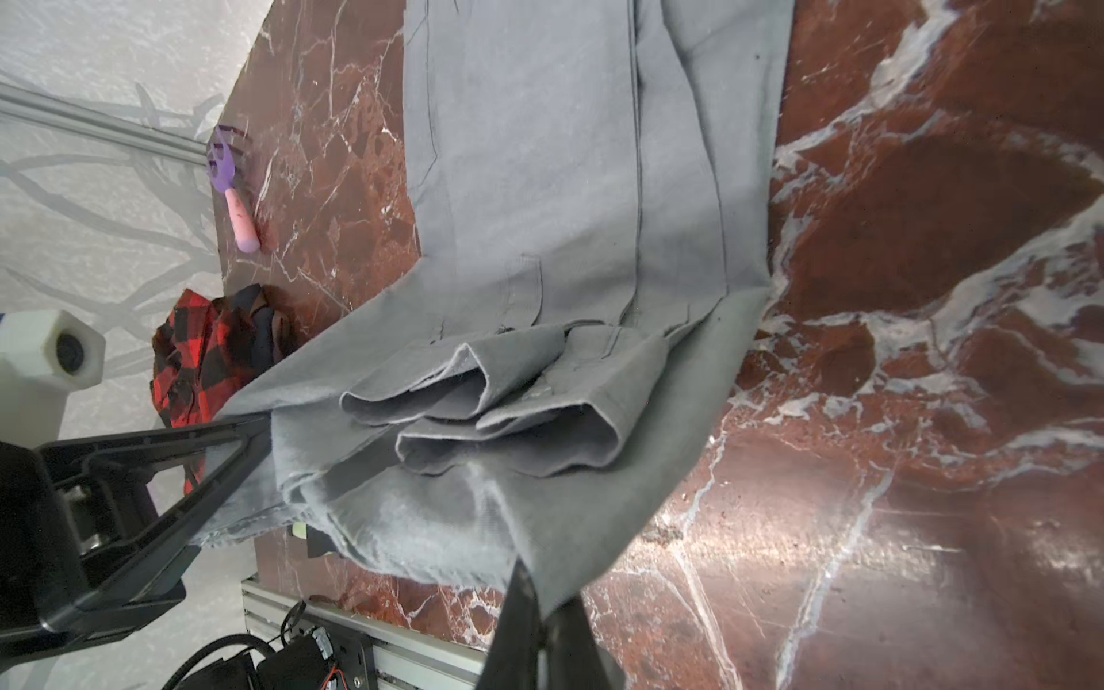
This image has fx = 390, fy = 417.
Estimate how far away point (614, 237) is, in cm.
21.4
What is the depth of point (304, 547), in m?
0.50
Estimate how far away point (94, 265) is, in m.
0.61
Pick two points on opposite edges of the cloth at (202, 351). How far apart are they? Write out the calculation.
True size ≈ 21.2 cm
Edge pixels: (151, 396), (265, 297)
Size in pixels = √((265 - 151)² + (396 - 297)²) = 151 px
